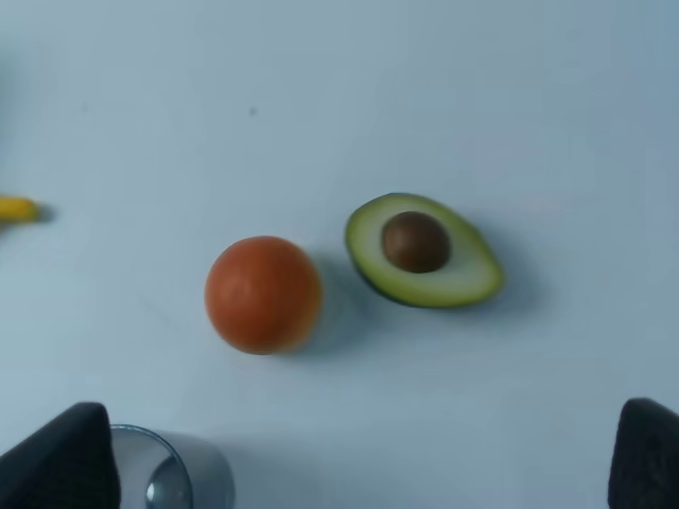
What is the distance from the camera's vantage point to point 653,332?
38.4 cm

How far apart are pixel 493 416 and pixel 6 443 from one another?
283 mm

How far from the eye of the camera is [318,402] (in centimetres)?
38.0

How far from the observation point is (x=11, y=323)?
397 millimetres

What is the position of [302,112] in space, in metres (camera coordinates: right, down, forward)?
(-0.025, -0.093, 0.423)

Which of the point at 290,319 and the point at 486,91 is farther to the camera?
the point at 486,91

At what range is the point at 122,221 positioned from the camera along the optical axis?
0.411m

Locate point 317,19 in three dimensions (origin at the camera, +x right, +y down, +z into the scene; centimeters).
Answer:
(-1.6, -15.9, 43.8)

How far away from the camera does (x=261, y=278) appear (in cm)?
34.0

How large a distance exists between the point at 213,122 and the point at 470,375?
22.8cm

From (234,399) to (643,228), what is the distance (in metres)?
0.268

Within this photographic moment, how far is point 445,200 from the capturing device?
16.00 inches

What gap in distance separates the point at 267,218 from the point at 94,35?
0.177m

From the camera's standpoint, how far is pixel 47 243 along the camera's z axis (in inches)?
16.08

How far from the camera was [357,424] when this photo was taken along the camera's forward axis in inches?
14.82

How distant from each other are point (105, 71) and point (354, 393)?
0.268m

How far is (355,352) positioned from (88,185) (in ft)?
0.661

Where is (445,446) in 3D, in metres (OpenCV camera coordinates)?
(0.059, 0.110, 0.372)

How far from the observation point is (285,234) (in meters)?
0.405
